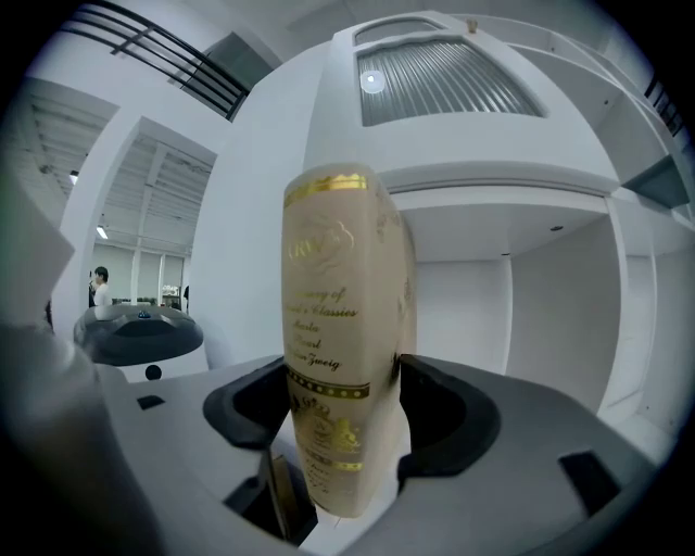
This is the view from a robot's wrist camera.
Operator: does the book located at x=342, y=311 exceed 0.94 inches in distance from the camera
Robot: yes
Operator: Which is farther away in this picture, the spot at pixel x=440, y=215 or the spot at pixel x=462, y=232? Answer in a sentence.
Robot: Of the pair the spot at pixel x=440, y=215 and the spot at pixel x=462, y=232, the one farther out is the spot at pixel x=462, y=232.
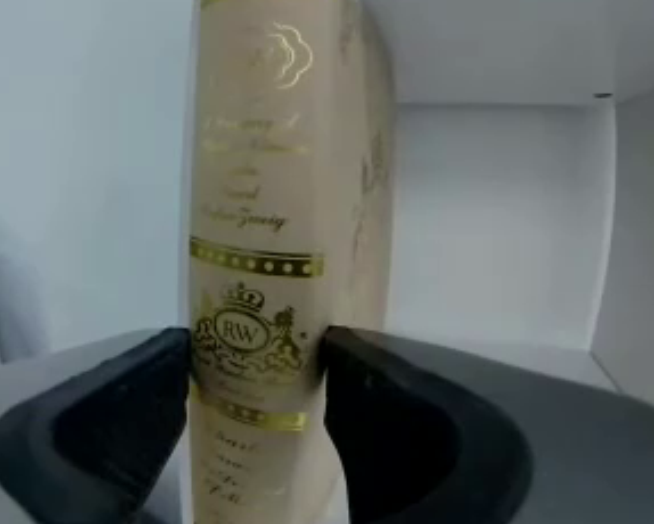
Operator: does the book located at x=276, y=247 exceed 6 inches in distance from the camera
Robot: no
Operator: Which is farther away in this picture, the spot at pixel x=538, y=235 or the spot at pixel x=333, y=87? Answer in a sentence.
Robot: Of the pair the spot at pixel x=538, y=235 and the spot at pixel x=333, y=87, the one farther out is the spot at pixel x=538, y=235.
